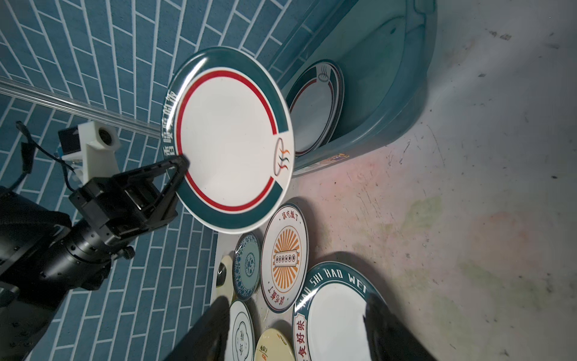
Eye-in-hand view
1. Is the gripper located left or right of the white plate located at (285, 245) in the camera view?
Right
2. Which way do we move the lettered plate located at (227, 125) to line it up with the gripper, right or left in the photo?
Right
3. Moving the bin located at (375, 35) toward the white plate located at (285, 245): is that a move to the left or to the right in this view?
Left
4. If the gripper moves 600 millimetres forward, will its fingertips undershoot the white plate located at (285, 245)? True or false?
False
